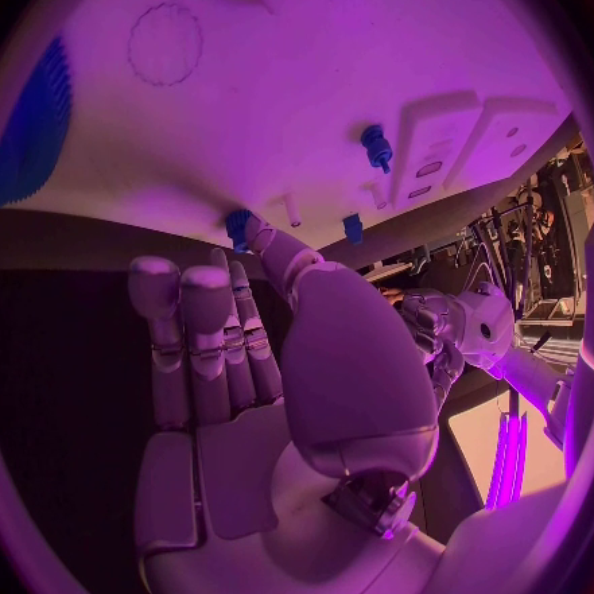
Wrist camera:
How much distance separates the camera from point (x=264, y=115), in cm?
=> Roughly 6.1 centimeters.
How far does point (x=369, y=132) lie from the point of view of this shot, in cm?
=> Looks like 7.9 centimeters.
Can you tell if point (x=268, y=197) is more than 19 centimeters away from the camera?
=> No.
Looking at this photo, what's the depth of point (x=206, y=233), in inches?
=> Depth: 5.2 inches.
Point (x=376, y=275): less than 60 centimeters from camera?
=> No.
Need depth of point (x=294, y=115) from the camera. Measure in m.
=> 0.064 meters.
